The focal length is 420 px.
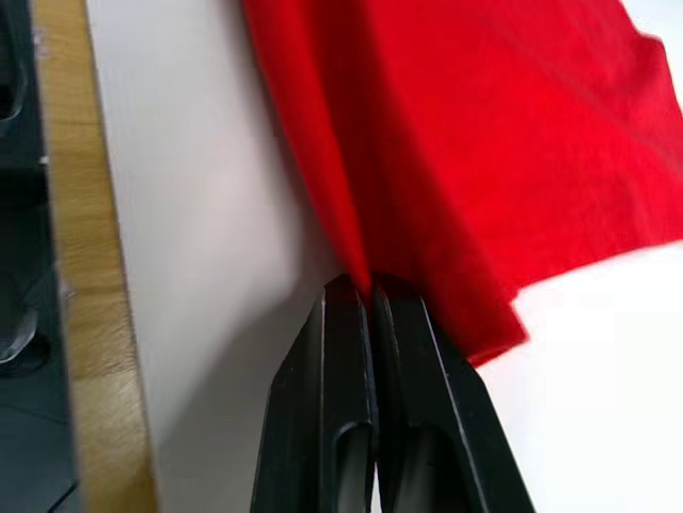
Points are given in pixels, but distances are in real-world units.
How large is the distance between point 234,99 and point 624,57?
21.4cm

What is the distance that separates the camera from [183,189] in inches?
3.68

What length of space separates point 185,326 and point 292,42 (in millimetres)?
71

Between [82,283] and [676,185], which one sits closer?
[82,283]

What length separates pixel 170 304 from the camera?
0.09 meters

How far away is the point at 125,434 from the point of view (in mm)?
71

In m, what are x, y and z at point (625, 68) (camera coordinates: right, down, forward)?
(0.145, -0.094, 0.210)

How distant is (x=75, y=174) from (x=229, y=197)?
31mm

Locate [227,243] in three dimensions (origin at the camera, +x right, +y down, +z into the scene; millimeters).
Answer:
(-26, -2, 94)

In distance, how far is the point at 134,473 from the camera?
0.07m

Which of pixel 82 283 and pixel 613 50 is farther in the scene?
pixel 613 50

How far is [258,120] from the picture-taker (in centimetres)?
10.3

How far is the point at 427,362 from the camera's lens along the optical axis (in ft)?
0.21

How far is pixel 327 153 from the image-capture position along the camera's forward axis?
0.10m

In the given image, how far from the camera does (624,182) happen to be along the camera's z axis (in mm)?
170

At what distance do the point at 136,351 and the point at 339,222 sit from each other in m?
0.05
